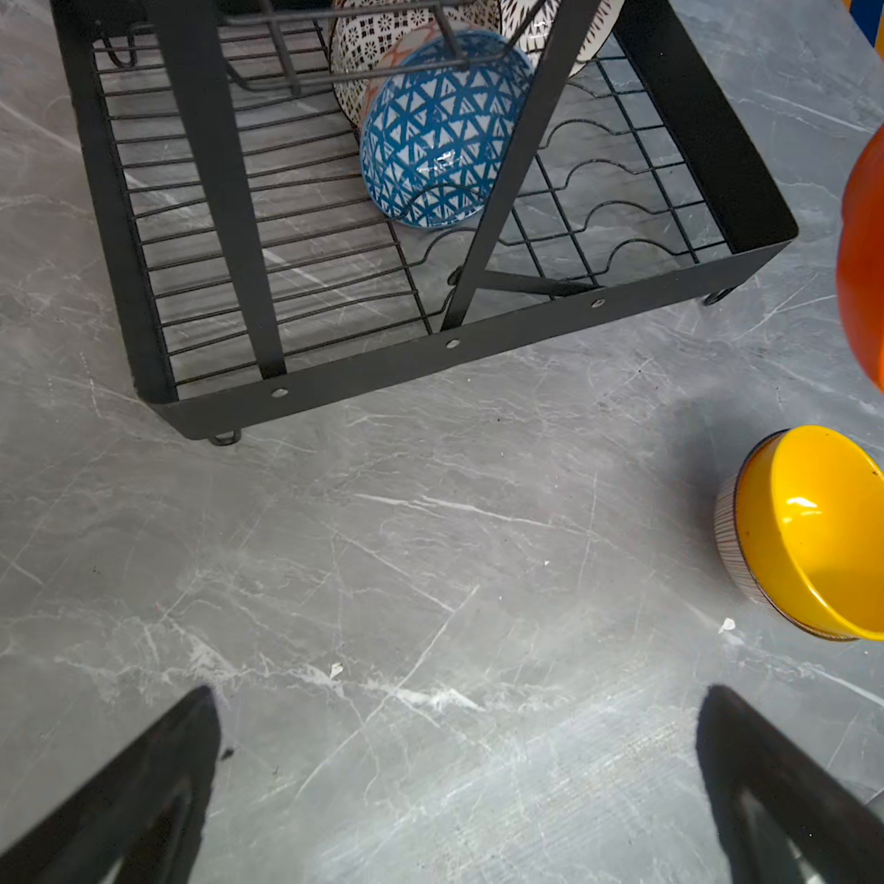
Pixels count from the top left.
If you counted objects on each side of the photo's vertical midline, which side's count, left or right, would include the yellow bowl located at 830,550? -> Right.
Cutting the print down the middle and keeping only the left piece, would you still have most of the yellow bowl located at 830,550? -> No.
